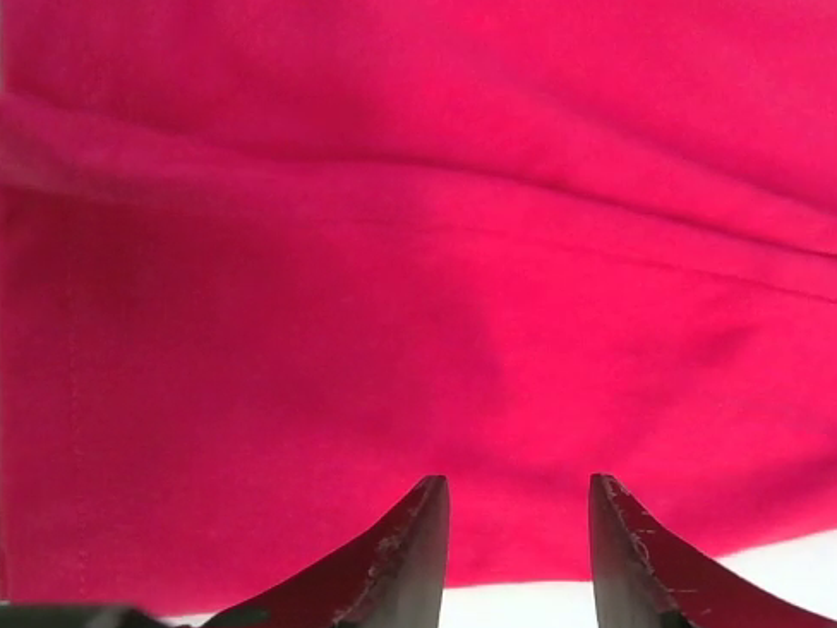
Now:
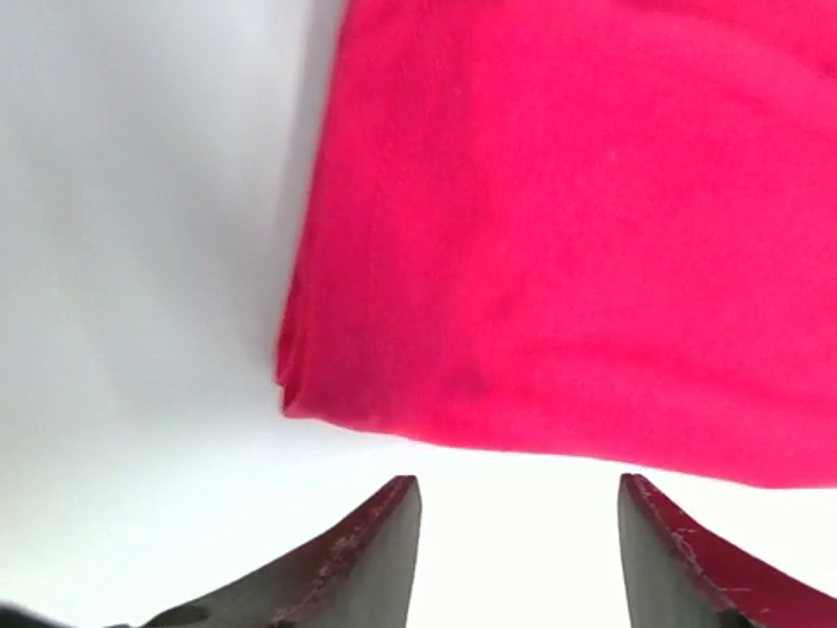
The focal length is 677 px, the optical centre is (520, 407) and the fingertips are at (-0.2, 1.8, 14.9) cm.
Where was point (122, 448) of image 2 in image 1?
out of view
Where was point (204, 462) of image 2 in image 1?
out of view
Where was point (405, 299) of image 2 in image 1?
[137, 467]
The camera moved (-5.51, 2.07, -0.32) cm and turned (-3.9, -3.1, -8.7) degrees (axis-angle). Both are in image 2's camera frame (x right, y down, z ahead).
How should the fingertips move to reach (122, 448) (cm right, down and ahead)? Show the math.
Same point in image 1: out of view, so can't triangulate
Depth by eye ≈ 16.0 cm
Right of the camera = (x - centre x) · depth / focal length = (122 - 520) · 16.0 / 677 = -9.4 cm
Down from the camera = (y - centre y) · depth / focal length = (448 - 407) · 16.0 / 677 = 1.0 cm
From the fingertips = (right, down, depth) - fingertips = (-9.4, 1.0, 16.0) - (-0.2, 1.8, 14.9) = (-9.2, -0.8, 1.1) cm
Between the fingers? no
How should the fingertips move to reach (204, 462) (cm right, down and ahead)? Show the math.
Same point in image 1: out of view, so can't triangulate
Depth by eye ≈ 16.8 cm
Right of the camera = (x - centre x) · depth / focal length = (204 - 520) · 16.8 / 677 = -7.8 cm
Down from the camera = (y - centre y) · depth / focal length = (462 - 407) · 16.8 / 677 = 1.4 cm
From the fingertips = (right, down, depth) - fingertips = (-7.8, 1.4, 16.8) - (-0.2, 1.8, 14.9) = (-7.6, -0.4, 1.9) cm
Between the fingers? no
